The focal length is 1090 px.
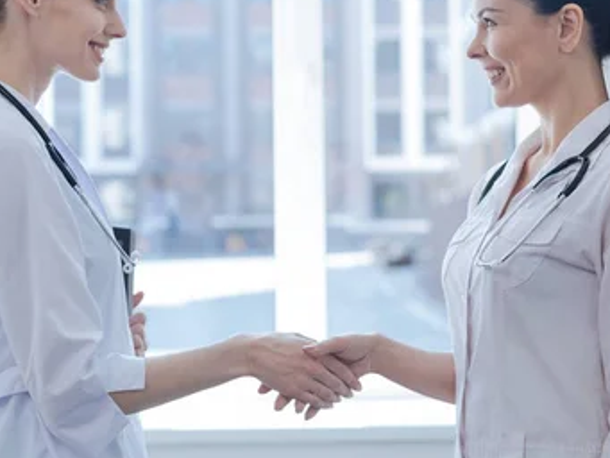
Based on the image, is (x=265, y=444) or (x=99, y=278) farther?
(x=265, y=444)

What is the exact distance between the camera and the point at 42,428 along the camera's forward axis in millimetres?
1402

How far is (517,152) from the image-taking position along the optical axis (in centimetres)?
173

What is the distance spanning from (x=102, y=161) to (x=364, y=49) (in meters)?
0.80

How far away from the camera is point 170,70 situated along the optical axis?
3.05 meters

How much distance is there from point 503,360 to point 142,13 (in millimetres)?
1890

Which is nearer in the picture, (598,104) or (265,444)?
(598,104)

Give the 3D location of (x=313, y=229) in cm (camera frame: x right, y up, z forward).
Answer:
(2, 0, 297)

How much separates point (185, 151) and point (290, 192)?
330 mm

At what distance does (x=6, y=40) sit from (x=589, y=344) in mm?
916

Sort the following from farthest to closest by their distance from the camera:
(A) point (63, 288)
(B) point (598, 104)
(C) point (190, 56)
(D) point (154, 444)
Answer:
(C) point (190, 56)
(D) point (154, 444)
(B) point (598, 104)
(A) point (63, 288)

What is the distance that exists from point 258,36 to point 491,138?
0.71 meters

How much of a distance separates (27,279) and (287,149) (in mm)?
1659

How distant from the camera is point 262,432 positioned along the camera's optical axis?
8.59 feet

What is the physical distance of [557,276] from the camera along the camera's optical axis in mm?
1461

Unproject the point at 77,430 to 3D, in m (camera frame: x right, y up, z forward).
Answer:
(-0.29, -0.26, 1.38)

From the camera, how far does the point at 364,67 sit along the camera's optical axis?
3058 mm

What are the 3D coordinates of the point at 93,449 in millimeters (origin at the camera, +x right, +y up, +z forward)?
(-270, -283, 1394)

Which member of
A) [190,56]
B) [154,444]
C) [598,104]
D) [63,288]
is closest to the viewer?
[63,288]

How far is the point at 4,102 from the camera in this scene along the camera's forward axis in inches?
56.9

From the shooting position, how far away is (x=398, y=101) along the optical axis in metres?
3.08

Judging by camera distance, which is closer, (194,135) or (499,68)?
(499,68)

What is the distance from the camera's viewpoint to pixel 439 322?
311 cm
